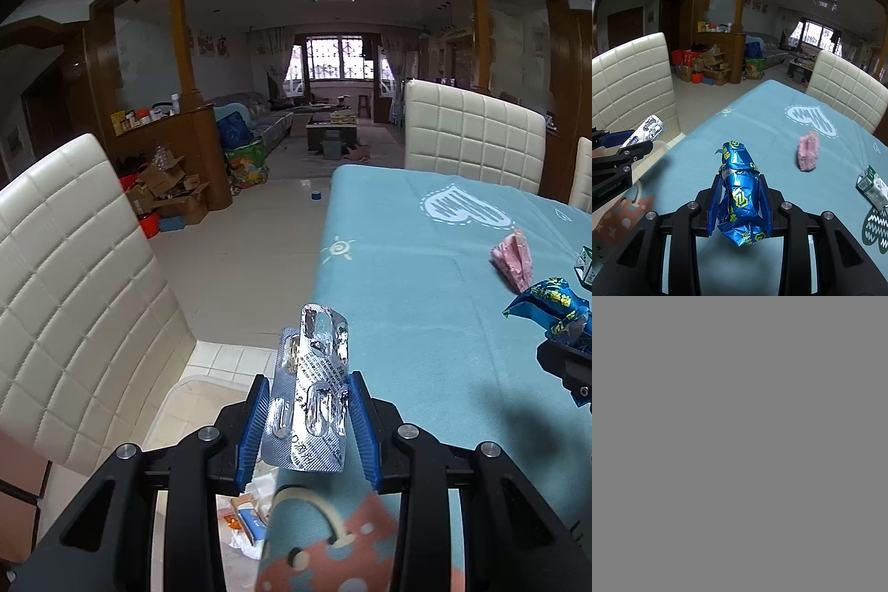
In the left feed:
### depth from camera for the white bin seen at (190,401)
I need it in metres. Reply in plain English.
The depth of the white bin seen at (190,401) is 0.377m.

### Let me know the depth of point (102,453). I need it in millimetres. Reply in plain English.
The z-distance from the camera to point (102,453) is 313mm.

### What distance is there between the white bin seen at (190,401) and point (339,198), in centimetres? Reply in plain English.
Straight-line distance, the white bin seen at (190,401) to point (339,198): 37.7cm.

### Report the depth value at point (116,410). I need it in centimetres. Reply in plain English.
In this image, the depth of point (116,410) is roughly 36.8cm.

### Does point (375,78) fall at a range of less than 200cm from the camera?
No

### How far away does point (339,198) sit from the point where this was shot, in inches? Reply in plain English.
Looking through the camera, point (339,198) is about 15.8in away.

